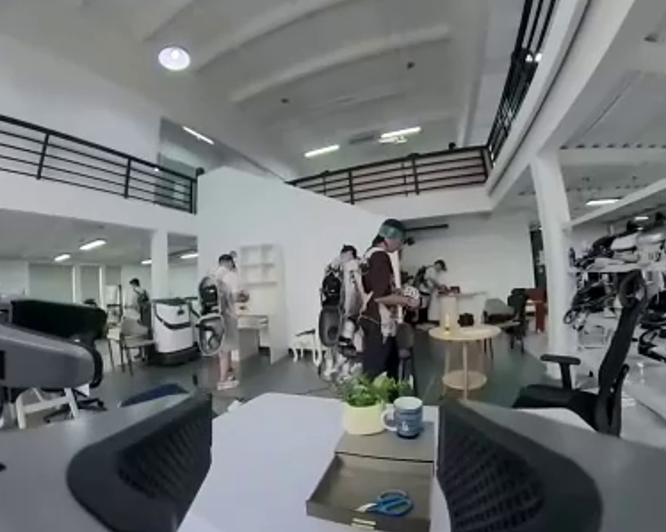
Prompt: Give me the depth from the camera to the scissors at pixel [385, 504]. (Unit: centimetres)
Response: The depth is 42.1 cm.

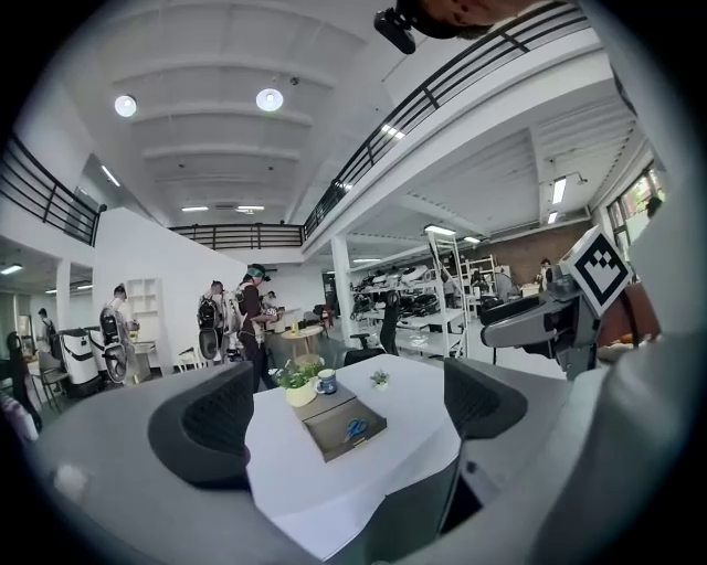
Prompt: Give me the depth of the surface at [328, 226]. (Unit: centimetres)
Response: The depth is 343.8 cm.

